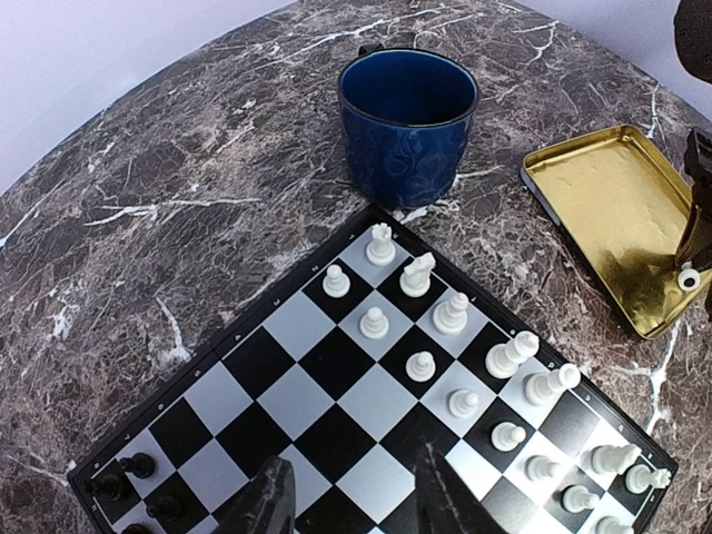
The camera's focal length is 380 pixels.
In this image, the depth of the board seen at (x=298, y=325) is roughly 22.0 cm.
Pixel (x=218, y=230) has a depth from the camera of 27.5 cm.
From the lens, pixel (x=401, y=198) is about 25.7 cm away.
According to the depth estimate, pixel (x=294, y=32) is 41.0 cm from the camera.
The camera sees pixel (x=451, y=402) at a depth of 19.0 cm.
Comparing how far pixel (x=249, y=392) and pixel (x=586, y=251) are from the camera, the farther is pixel (x=586, y=251).
